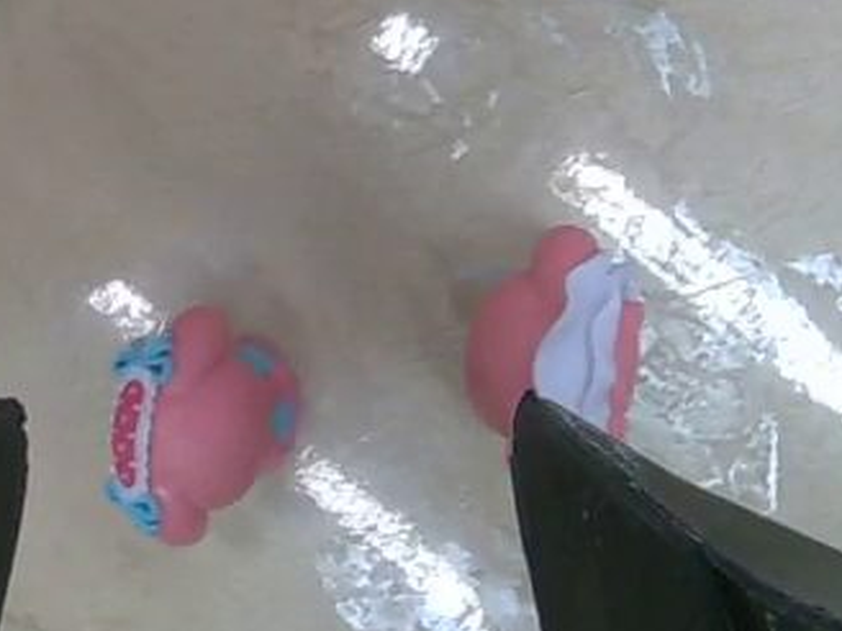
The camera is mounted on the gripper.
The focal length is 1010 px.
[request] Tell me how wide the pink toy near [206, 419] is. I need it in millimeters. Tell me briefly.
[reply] Close to 44mm.
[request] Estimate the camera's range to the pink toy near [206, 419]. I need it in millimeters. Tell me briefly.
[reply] Roughly 236mm from the viewpoint.
